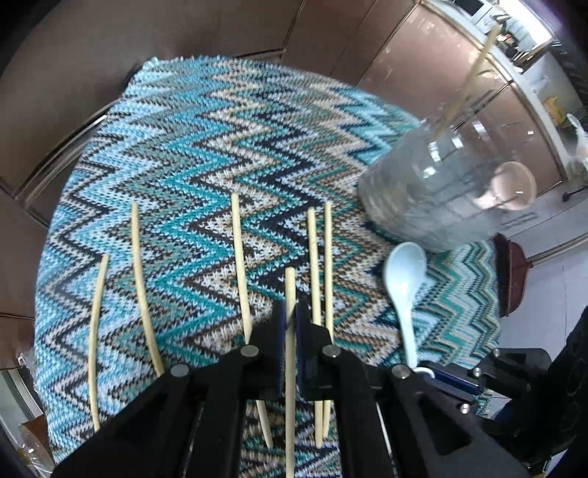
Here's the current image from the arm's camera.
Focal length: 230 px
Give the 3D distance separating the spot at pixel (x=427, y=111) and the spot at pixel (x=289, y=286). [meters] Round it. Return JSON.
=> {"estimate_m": 0.97}
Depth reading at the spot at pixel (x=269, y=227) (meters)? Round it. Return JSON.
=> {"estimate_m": 0.17}
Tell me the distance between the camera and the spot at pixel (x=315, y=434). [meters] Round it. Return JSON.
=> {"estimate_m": 0.13}
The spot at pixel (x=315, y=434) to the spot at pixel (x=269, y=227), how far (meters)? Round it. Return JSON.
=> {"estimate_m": 0.17}
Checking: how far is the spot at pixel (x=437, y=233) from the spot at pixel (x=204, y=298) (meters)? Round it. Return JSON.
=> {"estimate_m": 0.20}
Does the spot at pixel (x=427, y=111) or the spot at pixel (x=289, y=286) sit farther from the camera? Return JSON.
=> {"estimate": "spot at pixel (x=427, y=111)"}
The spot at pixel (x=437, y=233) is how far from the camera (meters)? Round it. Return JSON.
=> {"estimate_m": 0.18}
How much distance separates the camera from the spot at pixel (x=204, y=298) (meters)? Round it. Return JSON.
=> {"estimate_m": 0.14}
